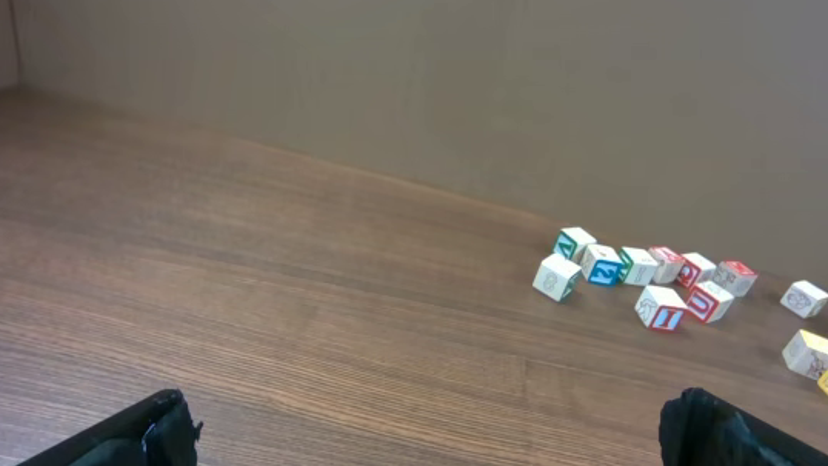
For the shortest reach from an image edge to the base cube located at [661, 308], should the arm enter from the left or right edge?
Answer: right
Hit the pale cube located at [559, 271] from its right side, as seen in the image: would it move toward the picture's middle?
Answer: yes
If the base cube located at [661, 308] swapped spots with whatever lies at the centre of the frame, would the centre item head right or left?
Answer: right
